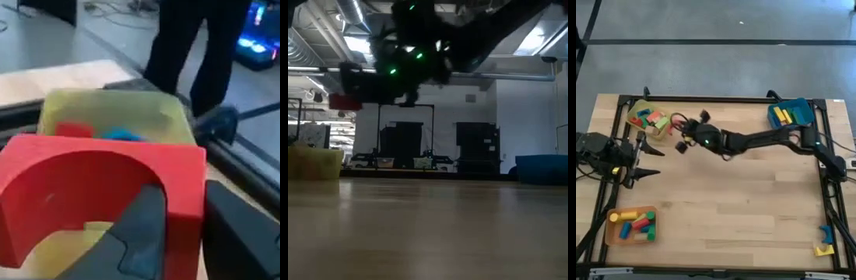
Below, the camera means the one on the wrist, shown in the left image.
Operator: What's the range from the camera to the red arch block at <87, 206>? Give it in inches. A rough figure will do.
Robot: In camera coordinates, the red arch block at <87, 206> has a depth of 5 in.
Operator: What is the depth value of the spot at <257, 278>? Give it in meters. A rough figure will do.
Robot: The spot at <257, 278> appears at a camera distance of 0.06 m.
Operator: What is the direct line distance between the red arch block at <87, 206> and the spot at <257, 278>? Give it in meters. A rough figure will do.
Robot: From the red arch block at <87, 206> to the spot at <257, 278> it is 0.07 m.
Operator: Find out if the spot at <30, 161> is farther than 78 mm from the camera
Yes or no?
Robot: yes
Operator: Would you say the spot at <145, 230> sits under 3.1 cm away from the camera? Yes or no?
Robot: no
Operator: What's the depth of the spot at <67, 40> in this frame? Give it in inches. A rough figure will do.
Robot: The depth of the spot at <67, 40> is 114 in.
